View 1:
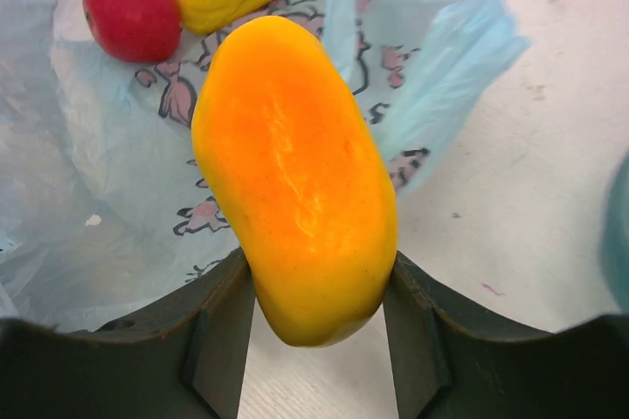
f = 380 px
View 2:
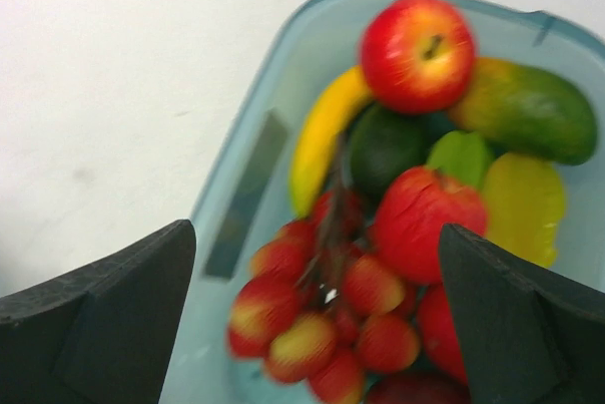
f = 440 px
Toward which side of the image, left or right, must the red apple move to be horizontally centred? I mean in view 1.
Right

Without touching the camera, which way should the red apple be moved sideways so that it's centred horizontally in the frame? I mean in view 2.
Left

